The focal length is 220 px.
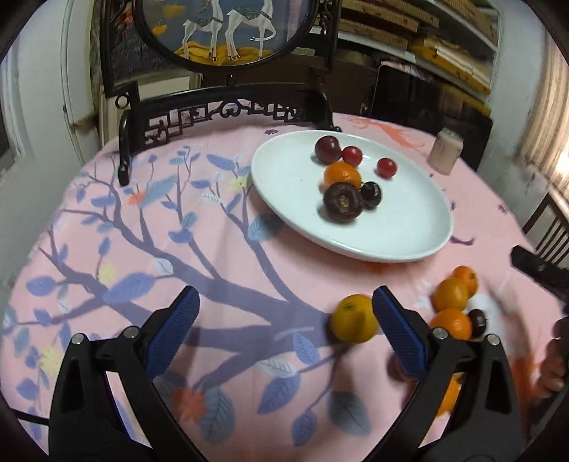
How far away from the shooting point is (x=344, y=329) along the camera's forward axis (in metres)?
0.12

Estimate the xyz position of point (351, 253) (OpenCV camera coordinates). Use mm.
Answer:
(50, 21, 157)

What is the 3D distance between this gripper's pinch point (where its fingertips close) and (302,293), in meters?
0.04

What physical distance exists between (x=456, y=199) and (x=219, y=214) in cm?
38.7

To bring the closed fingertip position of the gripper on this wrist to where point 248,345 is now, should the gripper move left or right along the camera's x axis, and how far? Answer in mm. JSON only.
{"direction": "left", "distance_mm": 24}

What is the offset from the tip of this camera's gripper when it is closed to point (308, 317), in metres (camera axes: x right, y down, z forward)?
(0.019, 0.034, 0.022)

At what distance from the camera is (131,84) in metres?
0.21

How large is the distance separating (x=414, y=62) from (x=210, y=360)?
143.6cm

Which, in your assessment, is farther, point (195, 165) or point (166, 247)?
point (195, 165)

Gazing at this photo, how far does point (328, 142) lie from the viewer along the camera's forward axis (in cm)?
28.2

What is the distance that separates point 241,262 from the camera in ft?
0.59

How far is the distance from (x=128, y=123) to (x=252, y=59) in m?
0.22

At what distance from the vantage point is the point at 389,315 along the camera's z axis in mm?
88

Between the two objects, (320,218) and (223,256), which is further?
(320,218)

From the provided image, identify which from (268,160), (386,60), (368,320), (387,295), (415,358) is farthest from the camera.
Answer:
(386,60)

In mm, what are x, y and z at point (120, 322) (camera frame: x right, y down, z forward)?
(-130, 78, 124)

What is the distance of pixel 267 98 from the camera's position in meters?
0.34

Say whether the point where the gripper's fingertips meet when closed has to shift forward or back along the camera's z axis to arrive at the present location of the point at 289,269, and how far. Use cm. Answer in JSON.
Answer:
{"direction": "forward", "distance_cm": 5.1}

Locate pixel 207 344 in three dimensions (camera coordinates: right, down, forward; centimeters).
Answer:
(-5.3, 8.3, 12.9)

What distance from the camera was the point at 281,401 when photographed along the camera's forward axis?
0.351 ft

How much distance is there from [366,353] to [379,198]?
0.532 ft

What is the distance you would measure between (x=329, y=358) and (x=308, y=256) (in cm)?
9.1

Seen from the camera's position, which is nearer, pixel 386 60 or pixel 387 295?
pixel 387 295

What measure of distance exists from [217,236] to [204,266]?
0.109ft

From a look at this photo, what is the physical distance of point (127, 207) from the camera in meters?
0.21

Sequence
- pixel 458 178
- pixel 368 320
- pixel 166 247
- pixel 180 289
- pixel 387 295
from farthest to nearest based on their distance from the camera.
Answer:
pixel 458 178 > pixel 166 247 > pixel 180 289 > pixel 368 320 > pixel 387 295

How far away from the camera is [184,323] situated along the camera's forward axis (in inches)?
3.57
